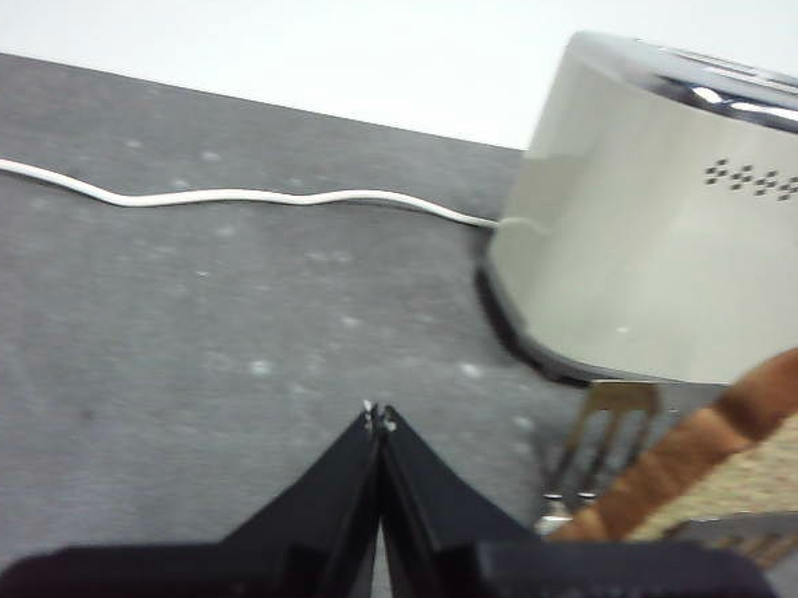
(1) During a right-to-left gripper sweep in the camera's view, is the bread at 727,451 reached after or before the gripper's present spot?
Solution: before
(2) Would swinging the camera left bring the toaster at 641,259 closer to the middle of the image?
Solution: no
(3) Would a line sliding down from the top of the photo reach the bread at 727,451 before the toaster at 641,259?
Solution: no
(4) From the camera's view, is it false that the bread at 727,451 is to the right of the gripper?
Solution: no
